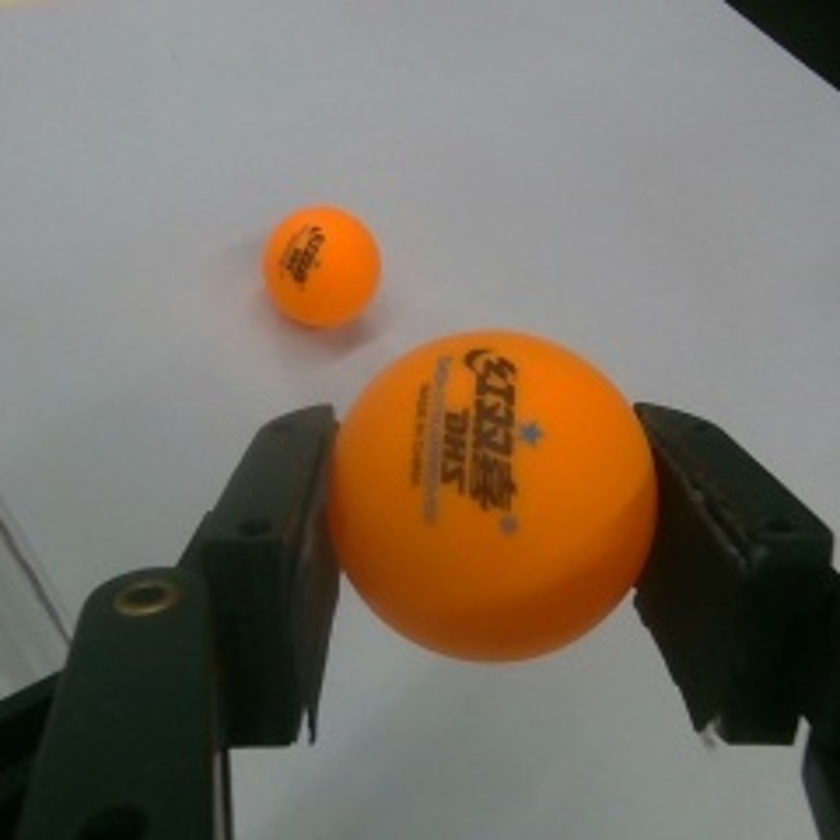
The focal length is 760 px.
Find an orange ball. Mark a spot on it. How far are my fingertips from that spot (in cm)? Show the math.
Where the fingertips would meet: pixel (474, 470), depth ≈ 11.4 cm
Orange ball: pixel (320, 267), depth ≈ 24.1 cm
Ahead = object depth − fingertip depth = 24.1 − 11.4 = 12.7 cm
Right of the fingertips ≈ -3.8 cm
Down from the fingertips ≈ -5.6 cm
Total distance = √(ahead² + right² + down²) = √(12.7² + (-3.8)² + (-5.6)²) = 14.4 cm
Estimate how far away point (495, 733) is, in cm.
21.1
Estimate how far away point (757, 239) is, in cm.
38.3
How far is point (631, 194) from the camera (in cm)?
37.3
